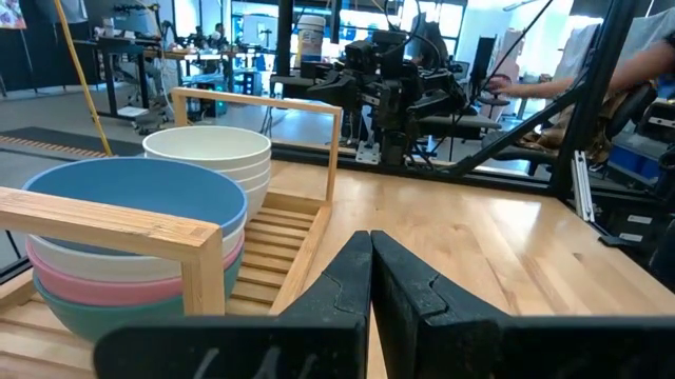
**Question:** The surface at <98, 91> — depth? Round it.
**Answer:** 444cm

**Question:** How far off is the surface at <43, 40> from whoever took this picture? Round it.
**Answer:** 440cm

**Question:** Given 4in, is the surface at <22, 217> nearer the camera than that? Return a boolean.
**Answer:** false

